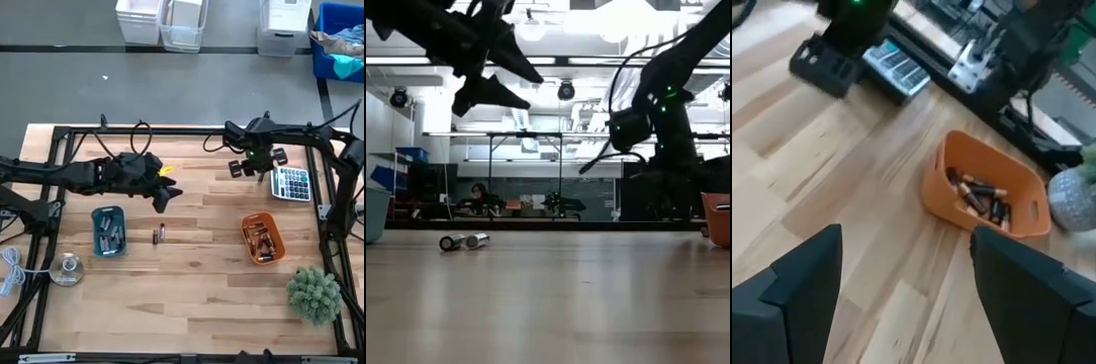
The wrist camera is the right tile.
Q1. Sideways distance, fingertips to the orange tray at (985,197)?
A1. right 5.1 in

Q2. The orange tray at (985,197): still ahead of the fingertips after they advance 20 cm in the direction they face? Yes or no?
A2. yes

